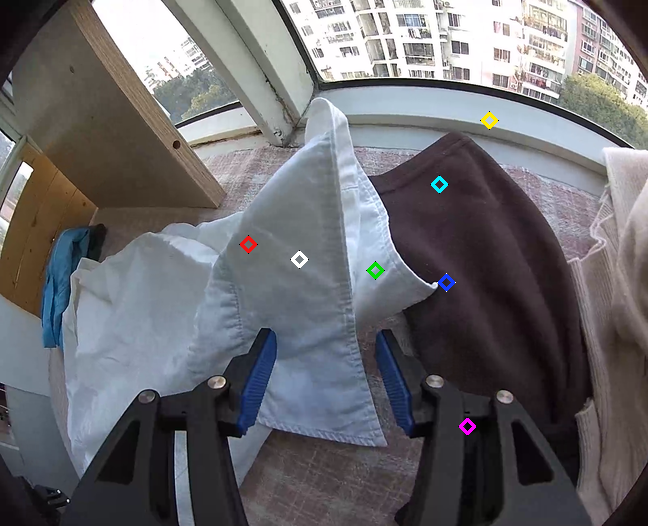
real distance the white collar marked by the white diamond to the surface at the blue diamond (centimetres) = 8.0
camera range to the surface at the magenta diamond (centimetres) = 6.0
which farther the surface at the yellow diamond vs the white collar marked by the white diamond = surface at the yellow diamond
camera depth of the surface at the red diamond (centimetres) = 11.4
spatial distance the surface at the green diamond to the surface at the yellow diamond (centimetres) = 16.5
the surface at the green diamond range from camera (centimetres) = 11.6
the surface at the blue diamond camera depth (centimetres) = 12.5
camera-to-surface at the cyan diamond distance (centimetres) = 14.4
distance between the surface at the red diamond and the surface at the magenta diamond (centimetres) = 11.7
